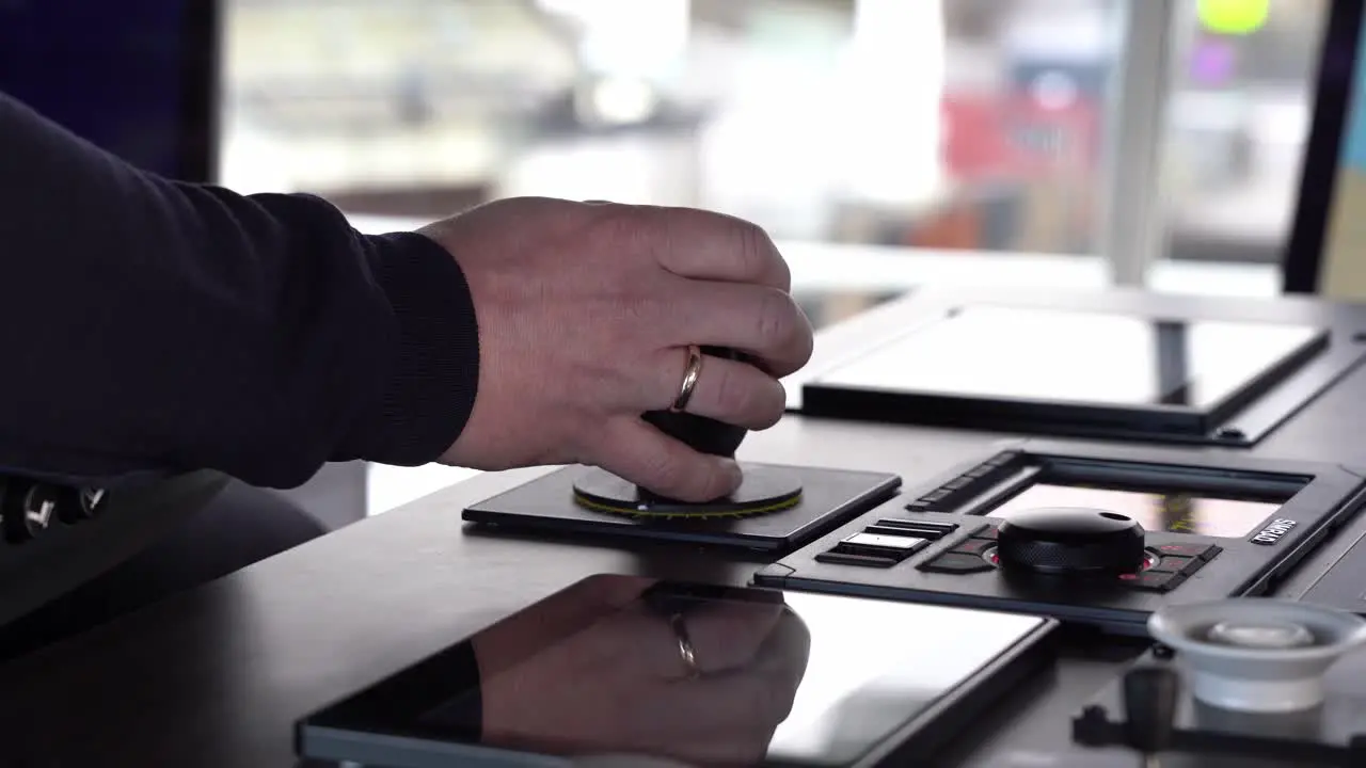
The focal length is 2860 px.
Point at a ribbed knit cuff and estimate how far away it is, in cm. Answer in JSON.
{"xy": [425, 350], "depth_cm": 103.2}
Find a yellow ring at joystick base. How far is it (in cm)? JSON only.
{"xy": [732, 507], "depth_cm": 112.4}
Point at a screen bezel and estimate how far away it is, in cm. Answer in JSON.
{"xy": [1091, 406], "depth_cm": 135.1}
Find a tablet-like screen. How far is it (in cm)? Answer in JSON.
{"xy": [1077, 360], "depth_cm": 151.9}
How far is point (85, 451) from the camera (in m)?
0.956
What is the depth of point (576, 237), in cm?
109.8
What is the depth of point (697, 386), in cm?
111.1
